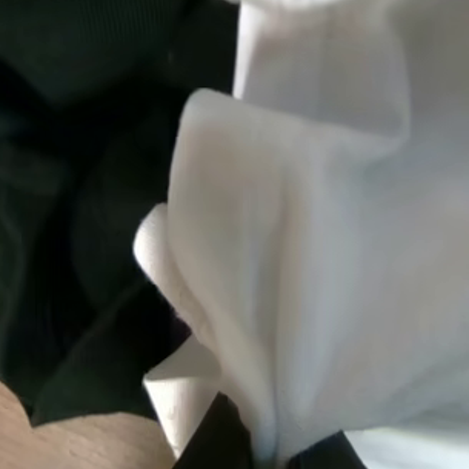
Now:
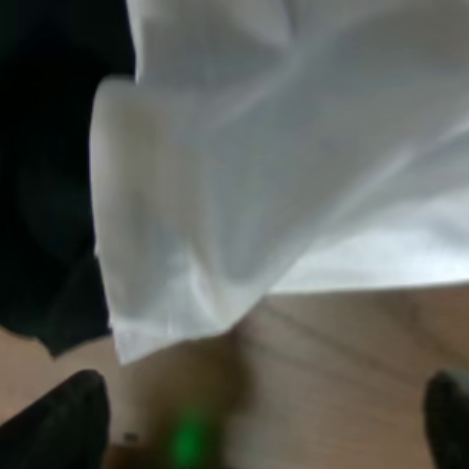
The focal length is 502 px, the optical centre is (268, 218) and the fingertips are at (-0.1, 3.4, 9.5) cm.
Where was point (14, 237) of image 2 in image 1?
[53, 278]
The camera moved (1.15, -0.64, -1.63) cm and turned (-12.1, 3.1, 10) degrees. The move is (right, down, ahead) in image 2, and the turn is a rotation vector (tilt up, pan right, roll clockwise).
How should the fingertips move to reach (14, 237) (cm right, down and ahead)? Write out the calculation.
Same point in image 1: (53, 278)
Lens distortion: small
Without the rotation = (53, 278) rotated by (12.1, -3.1, -10) degrees = (27, 212)
Parallax in y = 212 − 237 = -25 px
Pixels from centre = 212 − 218 = -6 px
Depth = (focal length × move down − pixels from centre × move ahead) ÷ parallax = (502 × (-0.64) − (-6) × (-1.63)) ÷ (-25) = (-321.28 − 9.78) ÷ (-25) = -331.06 ÷ (-25) = 13.2 cm
Right of the camera = (x − centre x) × depth ÷ focal length = (14 − 268) × 13.2 ÷ 502 = -6.7 cm
Down from the camera = (y − centre y) × depth ÷ focal length = (237 − 218) × 13.2 ÷ 502 = 0.5 cm
Offset = (right, down, depth) − fingertips = (-6.7, 0.5, 13.2) − (-0.1, 3.4, 9.5) = (-6.6, -2.9, 3.7) cm
Between the fingers? no
